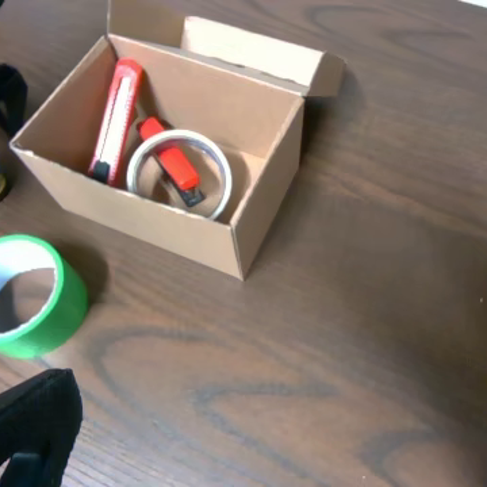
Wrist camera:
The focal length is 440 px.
Would the green roll at pixel (15,254) remain out ahead of the end effector after it moves 10 cm forward? Answer yes or no.
Answer: yes
According to the camera on the gripper, do we move up or down to point at the box at pixel (229,81)?
Answer: up
Check: the green roll at pixel (15,254) lies to the left of the end effector? Answer yes or no.
Answer: yes
The box at pixel (229,81), left or right of the fingertips, and how much?
Answer: left: 5.0 cm
